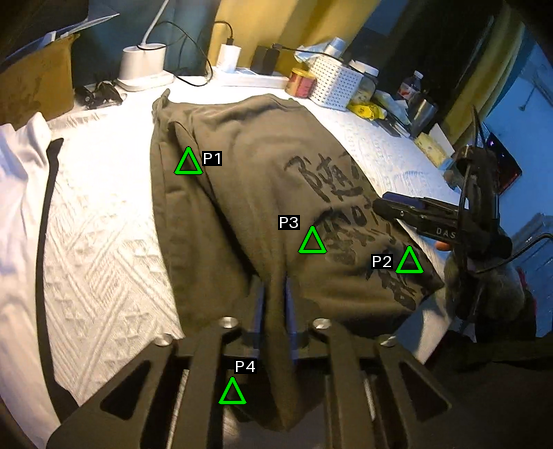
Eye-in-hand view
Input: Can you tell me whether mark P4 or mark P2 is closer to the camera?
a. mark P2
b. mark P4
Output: b.
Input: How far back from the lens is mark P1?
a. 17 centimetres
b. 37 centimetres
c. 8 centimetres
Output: a.
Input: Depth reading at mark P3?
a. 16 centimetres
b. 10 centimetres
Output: a.
